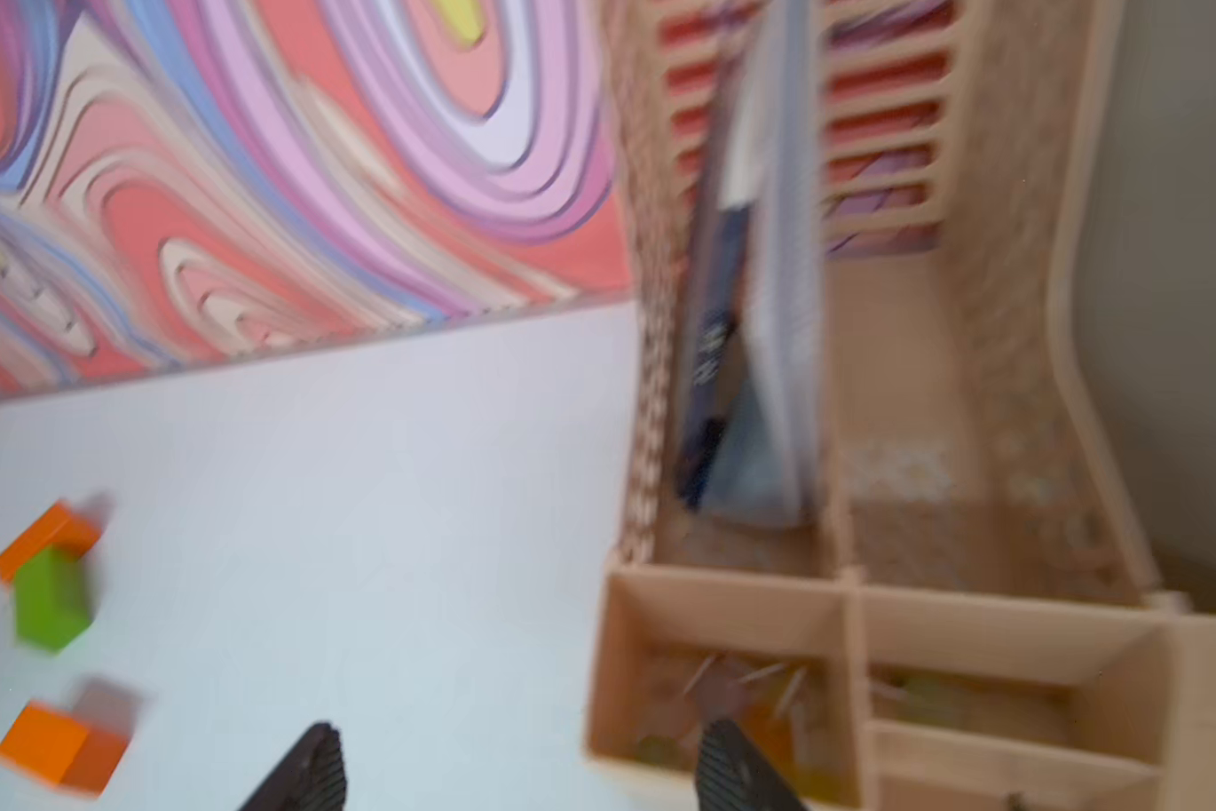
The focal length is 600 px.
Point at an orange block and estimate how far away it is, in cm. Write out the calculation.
Pixel: (67, 752)
Edges: (9, 729), (113, 771)
Span in pixels = sqrt((113 - 9)**2 + (771 - 729)**2) = 112 px
Actual span ~ 6.4 cm
Depth = focal length * actual span / span in pixels = 600 * 6.4 / 112 = 34.3 cm
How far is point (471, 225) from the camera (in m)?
0.470
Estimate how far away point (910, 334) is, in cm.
35.8
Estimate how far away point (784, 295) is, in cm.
17.4
